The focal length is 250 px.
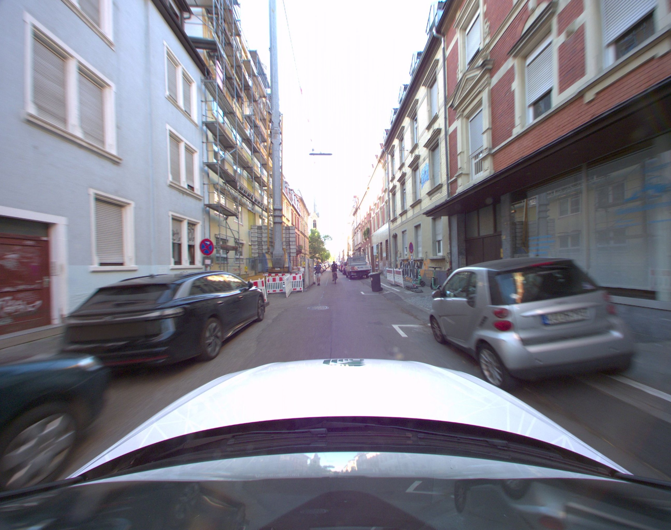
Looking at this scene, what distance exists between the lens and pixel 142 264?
8660 millimetres

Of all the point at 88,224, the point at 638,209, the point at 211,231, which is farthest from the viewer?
the point at 211,231

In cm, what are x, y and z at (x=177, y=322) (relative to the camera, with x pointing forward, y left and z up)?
(372, 242, -86)

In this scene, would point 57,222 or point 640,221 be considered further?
point 57,222

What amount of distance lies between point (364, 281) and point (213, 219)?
12264 mm

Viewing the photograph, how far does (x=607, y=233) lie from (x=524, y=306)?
4435 mm

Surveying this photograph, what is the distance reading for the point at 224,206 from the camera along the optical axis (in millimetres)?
13138

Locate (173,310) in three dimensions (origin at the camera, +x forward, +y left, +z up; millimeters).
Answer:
(3648, 2416, -670)

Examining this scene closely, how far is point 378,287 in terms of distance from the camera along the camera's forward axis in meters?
14.3

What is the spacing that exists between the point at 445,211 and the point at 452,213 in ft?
1.85

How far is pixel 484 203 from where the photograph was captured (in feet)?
29.4

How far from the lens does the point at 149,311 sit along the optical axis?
3520 millimetres

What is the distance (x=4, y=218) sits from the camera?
525 cm

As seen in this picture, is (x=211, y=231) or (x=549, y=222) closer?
(x=549, y=222)

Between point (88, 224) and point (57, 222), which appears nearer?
point (57, 222)

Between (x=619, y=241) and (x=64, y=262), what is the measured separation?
12.6 metres

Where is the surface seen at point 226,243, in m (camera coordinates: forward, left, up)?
(15.46, 6.97, 1.18)

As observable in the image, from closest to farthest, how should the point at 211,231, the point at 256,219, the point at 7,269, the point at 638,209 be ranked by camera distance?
the point at 638,209
the point at 7,269
the point at 211,231
the point at 256,219

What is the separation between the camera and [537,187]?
23.4 ft

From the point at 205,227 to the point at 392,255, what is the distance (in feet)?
50.9

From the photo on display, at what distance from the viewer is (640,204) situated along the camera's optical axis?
15.8ft

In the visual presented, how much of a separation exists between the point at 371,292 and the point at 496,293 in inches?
416

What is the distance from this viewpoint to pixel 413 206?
652 inches
